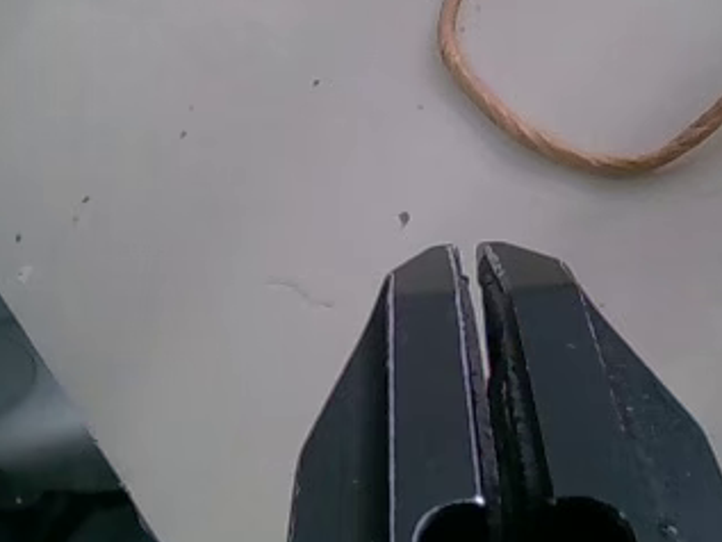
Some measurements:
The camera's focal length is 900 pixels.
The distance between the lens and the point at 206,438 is 7.1 inches.
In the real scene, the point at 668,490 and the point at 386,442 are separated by 0.8 inches, point to point.
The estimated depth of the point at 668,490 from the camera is 2.5 inches.
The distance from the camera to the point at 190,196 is 8.0 inches.
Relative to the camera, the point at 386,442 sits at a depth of 2.7 inches.
